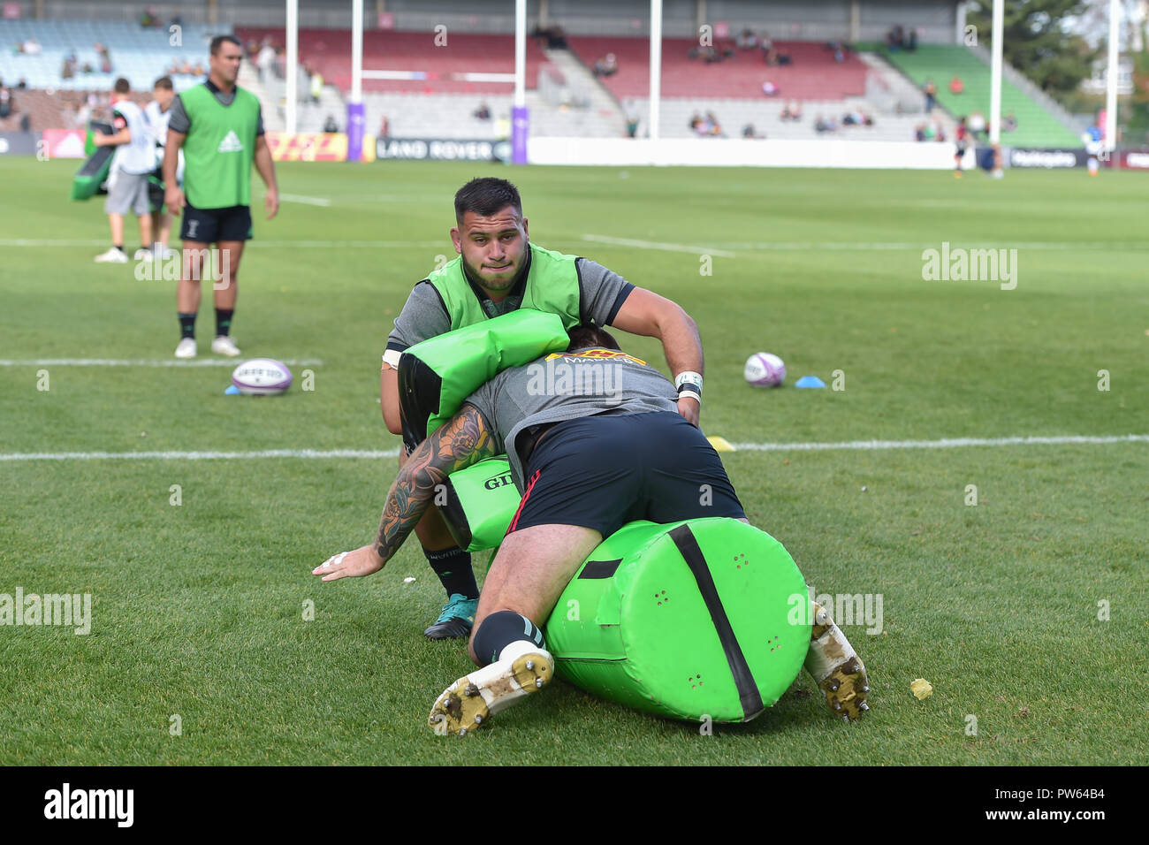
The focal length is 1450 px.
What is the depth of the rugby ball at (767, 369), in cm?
900.8
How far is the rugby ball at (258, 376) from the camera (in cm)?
848.4
